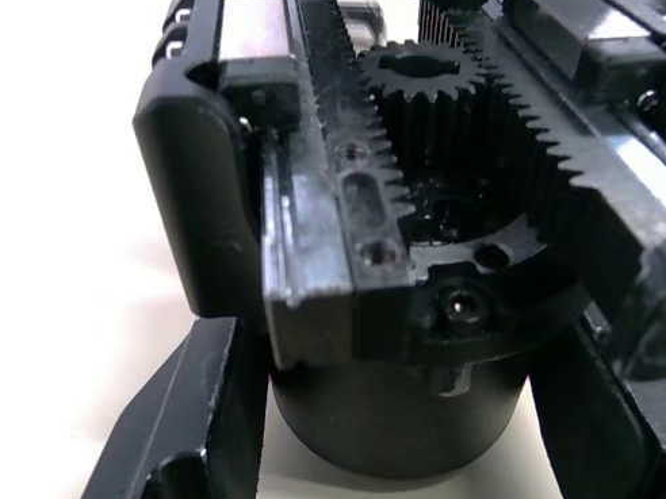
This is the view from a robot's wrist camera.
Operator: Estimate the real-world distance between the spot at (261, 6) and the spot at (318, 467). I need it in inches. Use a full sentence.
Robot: The estimated distance from the spot at (318, 467) to the spot at (261, 6) is 2.8 in.
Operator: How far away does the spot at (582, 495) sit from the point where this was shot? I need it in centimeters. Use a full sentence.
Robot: Along the camera's viewing axis, the spot at (582, 495) is 6.8 cm out.
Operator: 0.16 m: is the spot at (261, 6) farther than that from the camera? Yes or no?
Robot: No
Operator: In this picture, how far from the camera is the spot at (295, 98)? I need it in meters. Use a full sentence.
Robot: Measured from the camera, the spot at (295, 98) is 0.056 m away.
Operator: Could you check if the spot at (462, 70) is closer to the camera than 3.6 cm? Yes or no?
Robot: No
